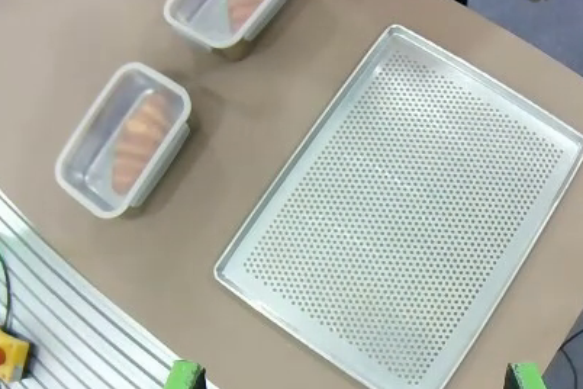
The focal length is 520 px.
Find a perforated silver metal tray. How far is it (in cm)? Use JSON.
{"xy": [382, 247], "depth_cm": 62.7}
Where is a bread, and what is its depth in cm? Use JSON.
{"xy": [147, 125], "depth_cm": 63.3}
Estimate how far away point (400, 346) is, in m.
0.605
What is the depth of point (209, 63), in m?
0.688
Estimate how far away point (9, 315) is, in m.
0.784
